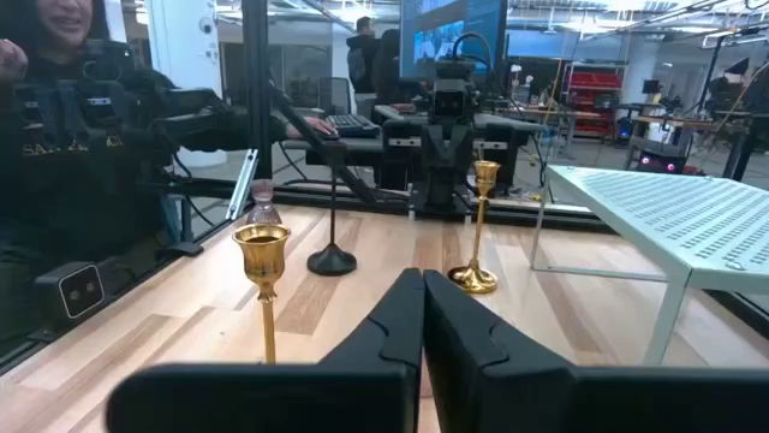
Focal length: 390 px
Which side of the image is free of the gold holder at 260,238, left or right? right
To push the gold holder at 260,238 off the nearer of the photo's left and right edges, which side of it do I poke, left or right? right
